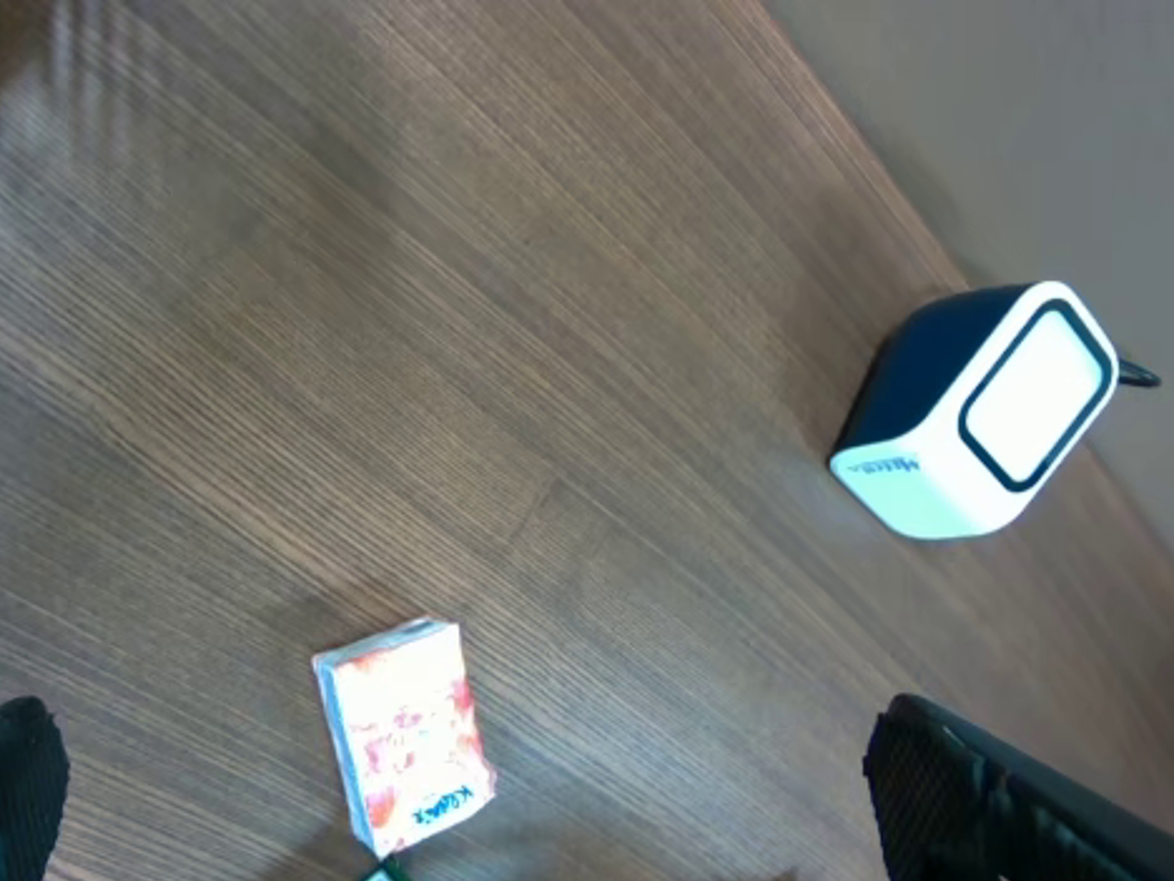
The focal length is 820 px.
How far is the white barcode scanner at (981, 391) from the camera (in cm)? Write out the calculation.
Actual size ≈ 14.4 cm
Opposite edges: (882, 517), (1066, 285)
Size in pixels = √((1066 − 882)² + (517 − 285)²) = 296 px
Depth = focal length × actual size / size in pixels = 820 × 14.4 / 296 = 39.9 cm
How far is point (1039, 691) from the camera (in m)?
0.525
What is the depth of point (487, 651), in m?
0.344
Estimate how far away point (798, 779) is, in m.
0.424
